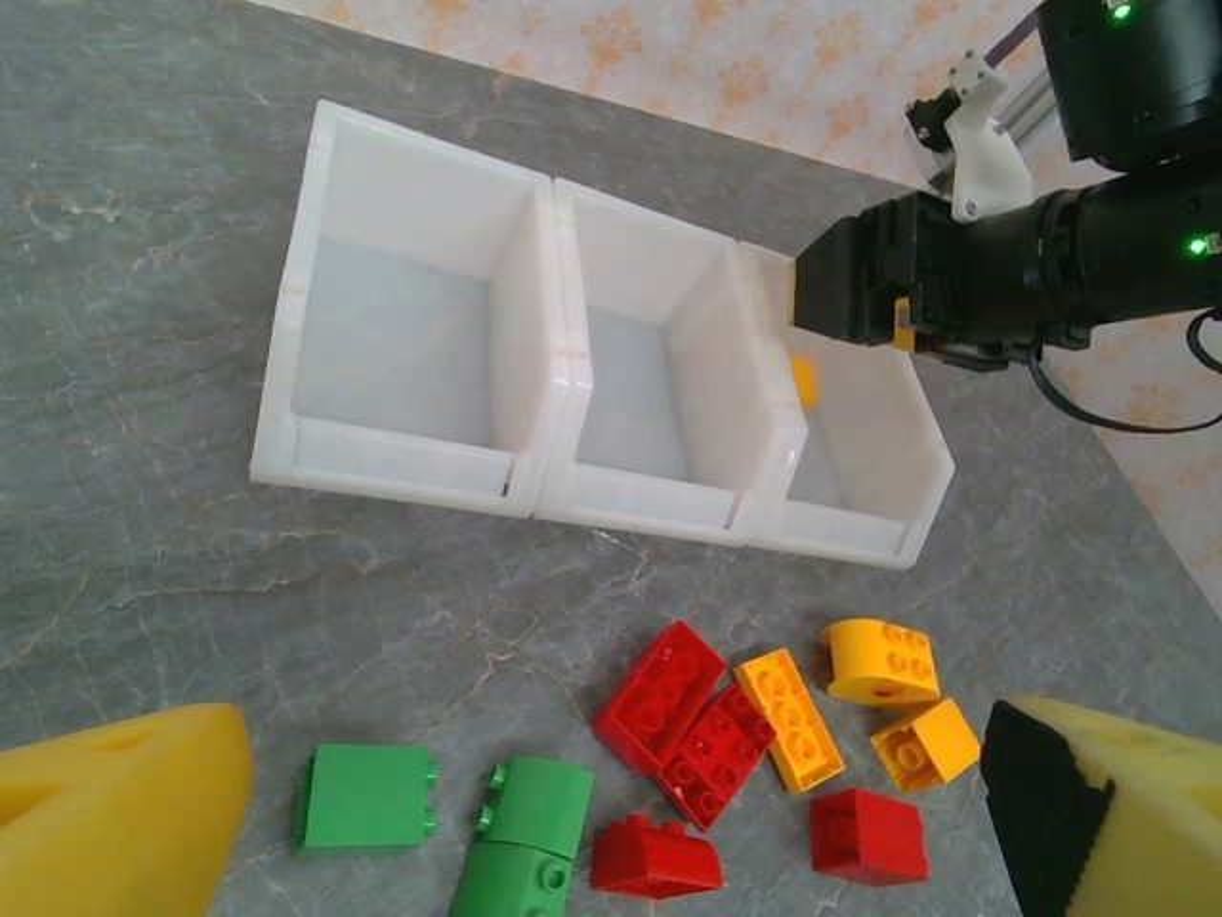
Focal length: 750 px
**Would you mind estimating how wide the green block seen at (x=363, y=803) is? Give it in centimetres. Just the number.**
4

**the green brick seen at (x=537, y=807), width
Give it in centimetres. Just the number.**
4

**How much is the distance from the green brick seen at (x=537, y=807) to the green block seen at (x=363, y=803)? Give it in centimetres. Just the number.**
6

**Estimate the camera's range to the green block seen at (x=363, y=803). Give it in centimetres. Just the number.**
25

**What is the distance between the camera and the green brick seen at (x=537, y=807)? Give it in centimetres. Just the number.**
28

